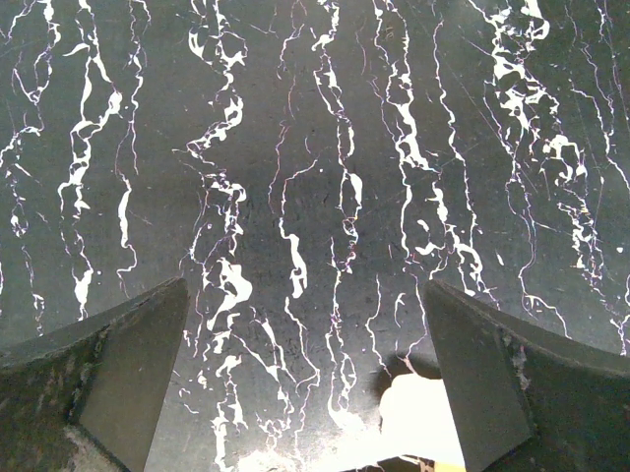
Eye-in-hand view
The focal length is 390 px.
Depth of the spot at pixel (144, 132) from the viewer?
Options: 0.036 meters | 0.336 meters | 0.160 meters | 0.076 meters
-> 0.336 meters
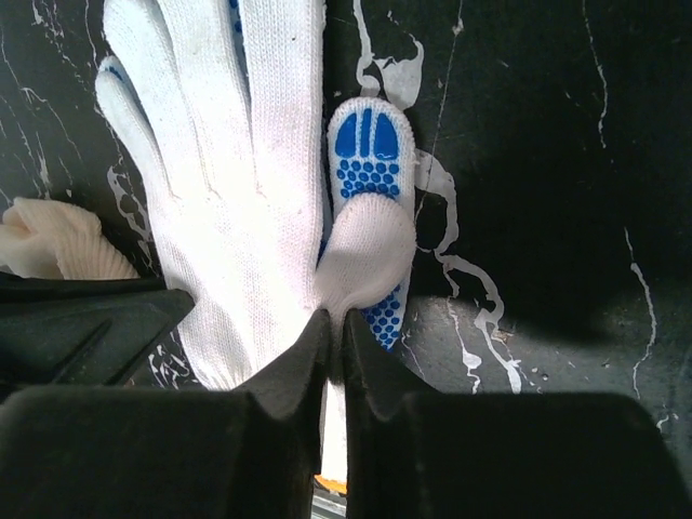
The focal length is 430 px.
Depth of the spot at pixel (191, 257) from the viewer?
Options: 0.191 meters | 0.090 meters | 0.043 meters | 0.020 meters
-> 0.191 meters
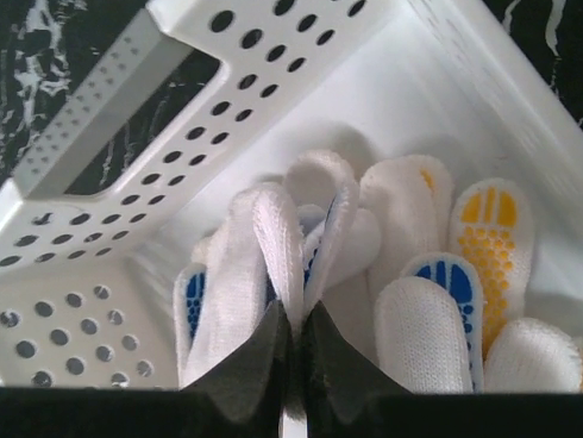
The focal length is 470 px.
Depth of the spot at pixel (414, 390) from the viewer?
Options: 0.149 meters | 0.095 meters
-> 0.149 meters
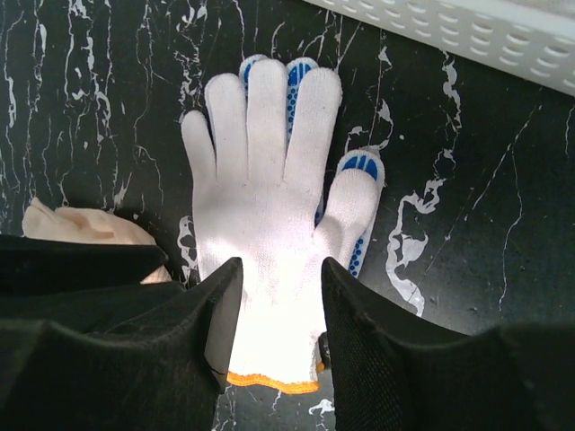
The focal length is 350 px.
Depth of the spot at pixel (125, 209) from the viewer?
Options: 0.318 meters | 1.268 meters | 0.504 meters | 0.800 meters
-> 0.318 meters
